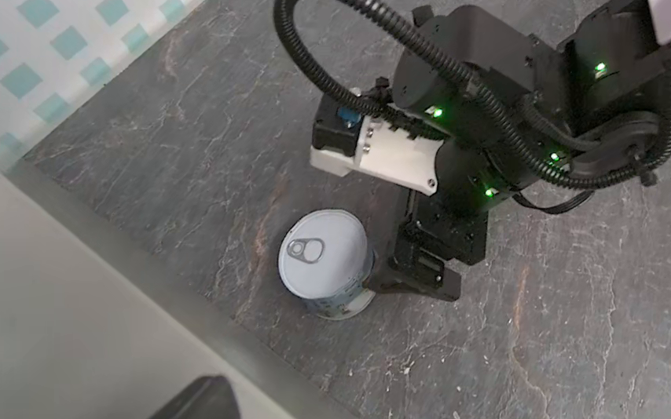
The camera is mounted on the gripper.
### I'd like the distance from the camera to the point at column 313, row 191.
approximately 58.8 cm

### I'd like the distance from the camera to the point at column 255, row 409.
approximately 14.8 cm

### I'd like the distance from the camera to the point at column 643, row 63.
approximately 23.8 cm

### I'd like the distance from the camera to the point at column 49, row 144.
approximately 70.6 cm

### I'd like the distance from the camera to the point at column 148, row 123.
approximately 68.3 cm

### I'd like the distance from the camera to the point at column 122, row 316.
approximately 16.9 cm

